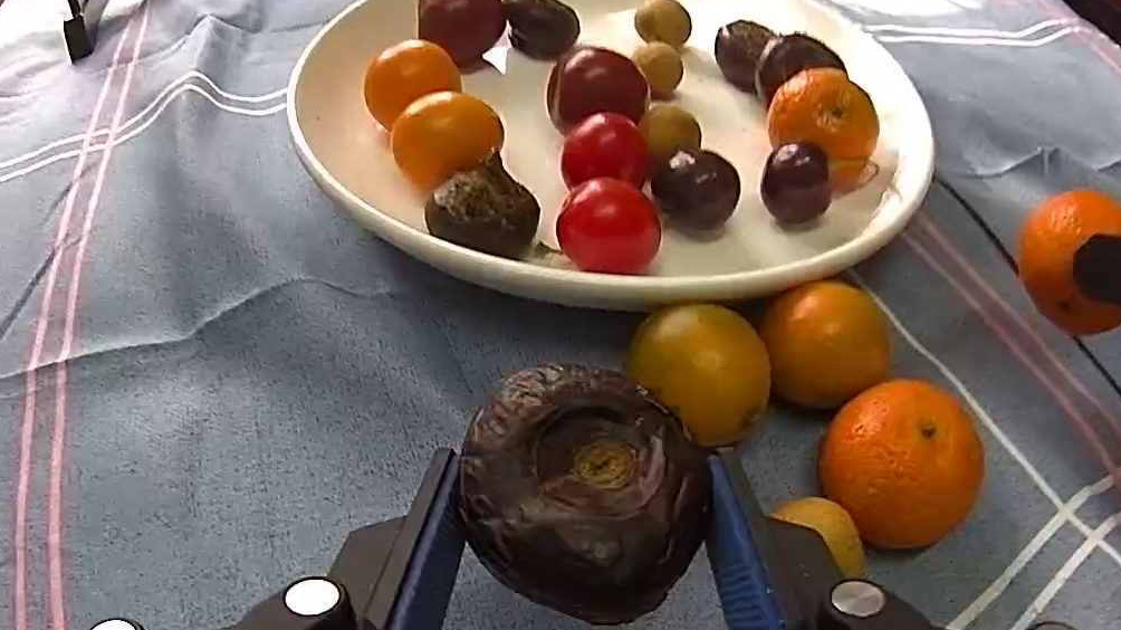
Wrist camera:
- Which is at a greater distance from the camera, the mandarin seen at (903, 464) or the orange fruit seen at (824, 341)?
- the orange fruit
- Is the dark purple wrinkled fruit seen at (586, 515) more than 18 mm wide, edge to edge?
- yes
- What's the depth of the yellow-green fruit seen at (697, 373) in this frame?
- 16 cm
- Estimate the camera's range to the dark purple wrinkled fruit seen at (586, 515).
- 10 cm
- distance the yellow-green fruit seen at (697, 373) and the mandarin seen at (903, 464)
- 6 cm
